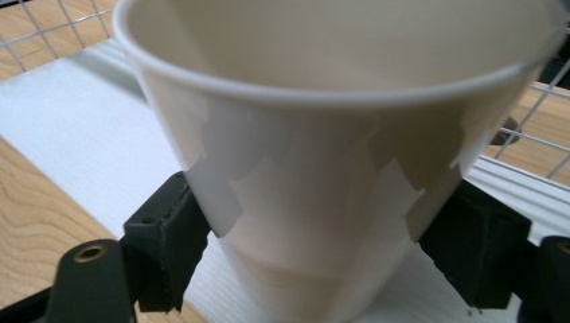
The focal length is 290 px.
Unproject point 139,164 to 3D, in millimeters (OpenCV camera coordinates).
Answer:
(-83, 2, 167)

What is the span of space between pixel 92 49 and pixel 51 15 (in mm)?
163

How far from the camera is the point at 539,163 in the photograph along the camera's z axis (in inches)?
7.38

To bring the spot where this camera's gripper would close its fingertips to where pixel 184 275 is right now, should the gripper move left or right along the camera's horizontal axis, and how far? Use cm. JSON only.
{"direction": "left", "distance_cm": 3.4}

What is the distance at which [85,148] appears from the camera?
0.176m

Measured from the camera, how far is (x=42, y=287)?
5.34 inches

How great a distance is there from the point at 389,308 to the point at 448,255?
5.0 centimetres

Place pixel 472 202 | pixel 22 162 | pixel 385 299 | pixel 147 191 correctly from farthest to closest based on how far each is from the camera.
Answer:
1. pixel 22 162
2. pixel 147 191
3. pixel 385 299
4. pixel 472 202

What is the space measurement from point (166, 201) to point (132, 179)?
4.07 inches

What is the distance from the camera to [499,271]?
0.215 ft

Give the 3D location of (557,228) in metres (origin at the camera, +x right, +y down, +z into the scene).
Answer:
(0.129, 0.032, 0.137)

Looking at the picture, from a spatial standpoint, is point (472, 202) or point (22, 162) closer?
point (472, 202)

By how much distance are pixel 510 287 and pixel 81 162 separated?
0.201 m

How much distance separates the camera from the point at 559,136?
0.205m

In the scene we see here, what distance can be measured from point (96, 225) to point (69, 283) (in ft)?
0.414

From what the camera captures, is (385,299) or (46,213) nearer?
(385,299)

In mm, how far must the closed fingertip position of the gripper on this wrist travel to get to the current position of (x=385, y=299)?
58

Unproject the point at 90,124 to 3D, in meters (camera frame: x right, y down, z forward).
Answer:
(-0.128, -0.024, 0.192)

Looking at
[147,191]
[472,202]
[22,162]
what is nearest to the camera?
[472,202]

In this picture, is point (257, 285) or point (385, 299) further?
point (385, 299)

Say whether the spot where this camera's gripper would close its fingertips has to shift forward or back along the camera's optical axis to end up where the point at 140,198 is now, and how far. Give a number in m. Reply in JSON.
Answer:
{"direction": "forward", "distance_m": 0.039}

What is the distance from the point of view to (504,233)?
6.3cm

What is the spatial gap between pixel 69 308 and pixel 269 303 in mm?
54

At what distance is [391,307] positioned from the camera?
11.4 cm

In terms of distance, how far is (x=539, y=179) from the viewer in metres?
0.157

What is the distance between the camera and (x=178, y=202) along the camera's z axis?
2.80 inches

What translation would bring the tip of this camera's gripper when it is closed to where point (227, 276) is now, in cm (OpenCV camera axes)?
(-3.3, 4.2, 1.1)
